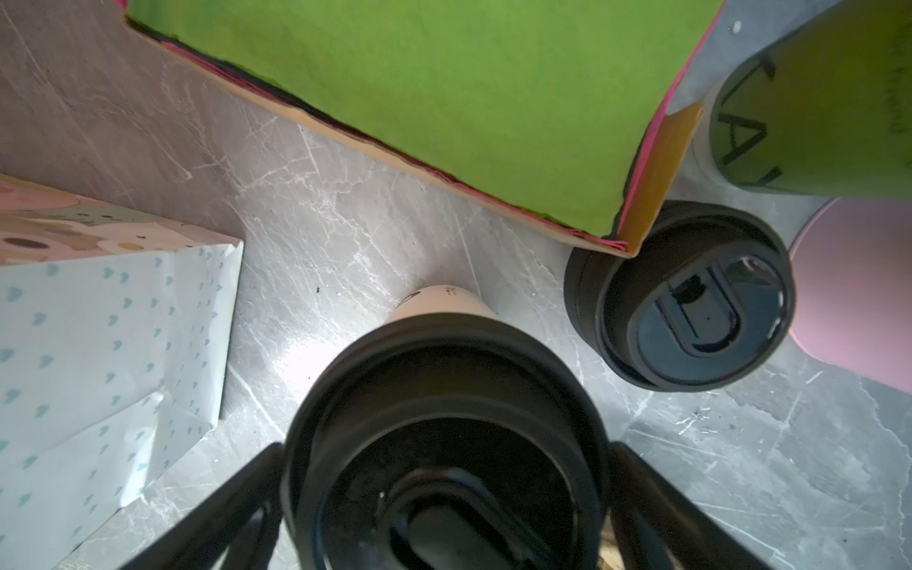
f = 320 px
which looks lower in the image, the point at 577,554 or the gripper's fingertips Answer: In the image, the point at 577,554 appears lower than the gripper's fingertips.
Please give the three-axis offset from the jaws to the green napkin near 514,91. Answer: Shift 2.7 centimeters right, 9.3 centimeters up and 9.1 centimeters forward.
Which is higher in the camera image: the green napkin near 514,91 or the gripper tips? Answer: In the camera image, the green napkin near 514,91 appears higher than the gripper tips.
